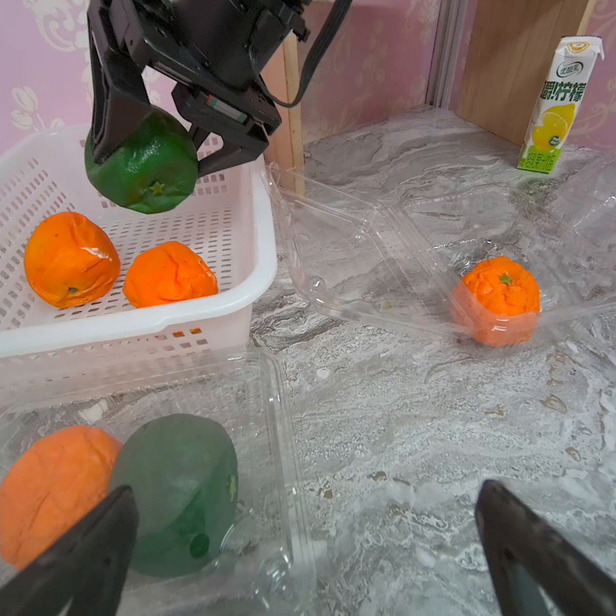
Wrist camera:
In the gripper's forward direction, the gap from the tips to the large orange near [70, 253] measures 222 mm.
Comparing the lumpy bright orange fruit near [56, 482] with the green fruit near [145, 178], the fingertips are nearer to the lumpy bright orange fruit.
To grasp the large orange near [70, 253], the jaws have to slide left.
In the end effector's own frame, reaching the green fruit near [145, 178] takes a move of 119 mm left, 50 mm up and 202 mm forward.
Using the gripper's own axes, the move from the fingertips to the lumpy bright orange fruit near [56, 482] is 123 mm left, 62 mm down and 52 mm forward.
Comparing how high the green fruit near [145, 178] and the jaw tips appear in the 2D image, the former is higher.
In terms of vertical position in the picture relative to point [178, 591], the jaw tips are further up.
